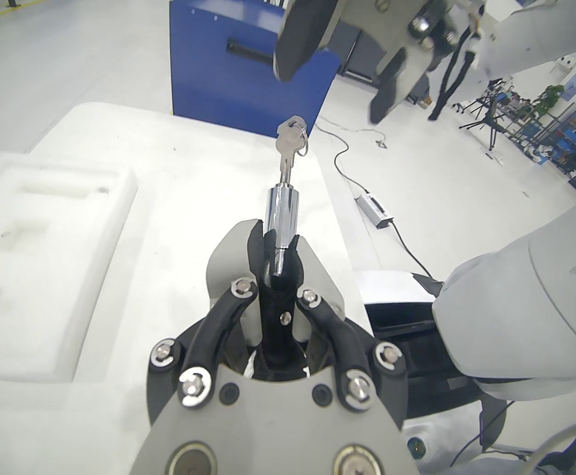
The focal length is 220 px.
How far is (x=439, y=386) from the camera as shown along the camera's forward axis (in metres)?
0.598

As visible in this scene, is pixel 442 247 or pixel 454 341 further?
pixel 442 247

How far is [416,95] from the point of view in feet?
13.794

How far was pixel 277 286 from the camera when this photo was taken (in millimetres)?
113

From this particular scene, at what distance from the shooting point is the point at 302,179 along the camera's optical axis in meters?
0.538

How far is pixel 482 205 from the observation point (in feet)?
7.866

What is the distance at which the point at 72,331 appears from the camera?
199 millimetres

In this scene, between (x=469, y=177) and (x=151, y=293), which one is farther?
(x=469, y=177)

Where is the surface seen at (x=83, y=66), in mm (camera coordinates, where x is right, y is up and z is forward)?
(-1672, 1415, 1564)

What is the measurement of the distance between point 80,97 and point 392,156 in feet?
8.936

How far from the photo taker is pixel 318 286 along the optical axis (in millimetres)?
93

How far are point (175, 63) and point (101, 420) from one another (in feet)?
2.292

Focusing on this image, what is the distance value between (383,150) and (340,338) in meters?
2.663

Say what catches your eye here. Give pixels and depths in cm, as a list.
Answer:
- lock (280,211): 12.2 cm

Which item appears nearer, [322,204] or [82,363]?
[82,363]

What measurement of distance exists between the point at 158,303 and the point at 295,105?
593 mm

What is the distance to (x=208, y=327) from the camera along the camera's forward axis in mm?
72

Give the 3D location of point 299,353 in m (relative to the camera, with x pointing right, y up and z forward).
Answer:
(0.006, -0.061, 0.114)
